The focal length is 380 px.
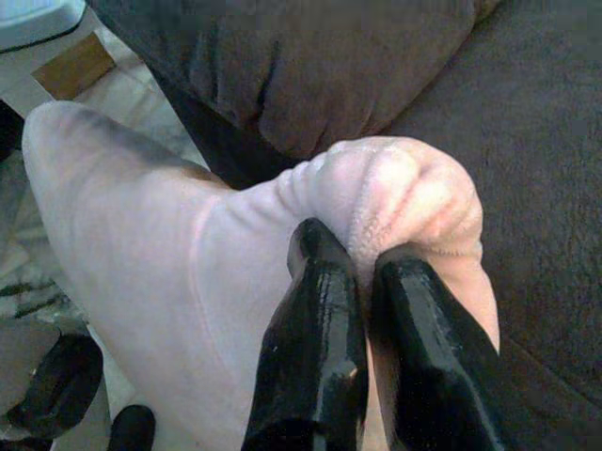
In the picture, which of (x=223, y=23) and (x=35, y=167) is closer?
(x=223, y=23)

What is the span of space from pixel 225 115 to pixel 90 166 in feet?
0.499

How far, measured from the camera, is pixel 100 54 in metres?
0.934

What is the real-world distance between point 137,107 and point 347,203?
0.948 meters

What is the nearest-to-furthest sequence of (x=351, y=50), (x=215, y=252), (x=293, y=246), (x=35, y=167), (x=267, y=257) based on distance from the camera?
(x=293, y=246)
(x=267, y=257)
(x=215, y=252)
(x=351, y=50)
(x=35, y=167)

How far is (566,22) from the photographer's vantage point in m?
0.232

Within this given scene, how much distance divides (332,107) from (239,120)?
47mm

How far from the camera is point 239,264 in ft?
0.445

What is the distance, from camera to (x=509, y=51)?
0.231 metres

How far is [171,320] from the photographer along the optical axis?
6.75 inches

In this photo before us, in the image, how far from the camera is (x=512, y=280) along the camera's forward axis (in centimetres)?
20.6

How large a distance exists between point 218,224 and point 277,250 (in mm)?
40

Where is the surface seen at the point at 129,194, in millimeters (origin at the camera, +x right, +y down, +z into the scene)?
(-106, -14, 235)

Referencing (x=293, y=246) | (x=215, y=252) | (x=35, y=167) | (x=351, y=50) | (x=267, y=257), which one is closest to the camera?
(x=293, y=246)

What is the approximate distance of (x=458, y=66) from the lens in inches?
9.13

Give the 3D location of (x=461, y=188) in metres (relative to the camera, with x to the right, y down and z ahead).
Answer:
(0.040, -0.007, 0.095)

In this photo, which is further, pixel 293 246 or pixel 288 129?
pixel 288 129

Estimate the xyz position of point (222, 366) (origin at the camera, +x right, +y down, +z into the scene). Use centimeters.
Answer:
(-2.9, 5.5, 14.1)

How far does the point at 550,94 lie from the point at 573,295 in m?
0.111

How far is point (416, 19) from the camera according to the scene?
191mm

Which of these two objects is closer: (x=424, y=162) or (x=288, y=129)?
(x=424, y=162)

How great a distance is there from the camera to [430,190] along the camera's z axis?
8.8 centimetres

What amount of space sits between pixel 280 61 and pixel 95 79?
96.7 centimetres
